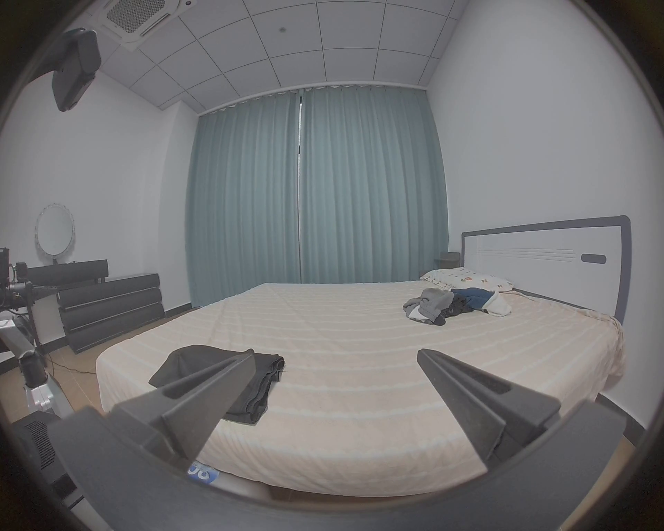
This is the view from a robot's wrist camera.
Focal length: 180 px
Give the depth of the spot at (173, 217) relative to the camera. 178.5 centimetres
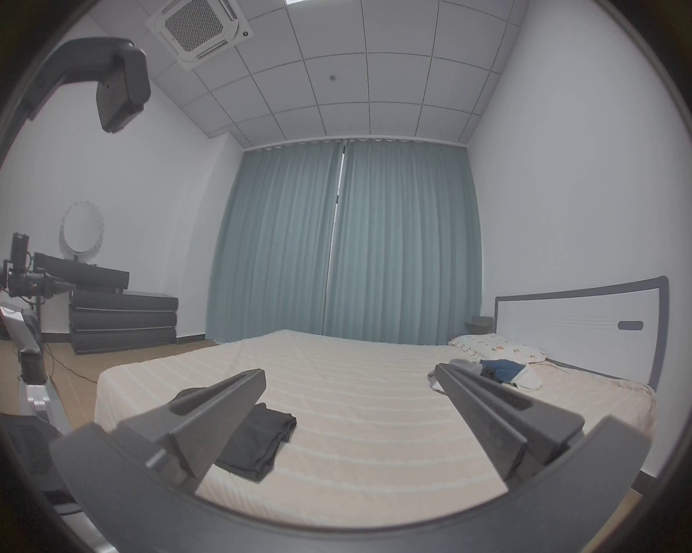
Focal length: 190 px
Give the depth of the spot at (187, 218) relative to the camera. 186.1 centimetres
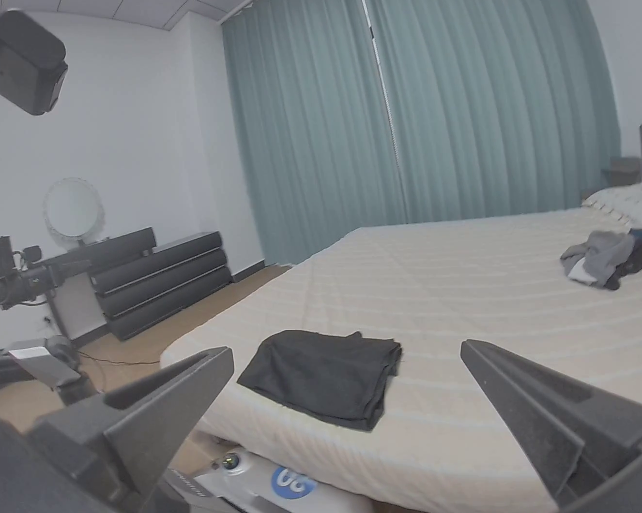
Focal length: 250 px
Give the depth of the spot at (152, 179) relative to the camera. 209.2 centimetres
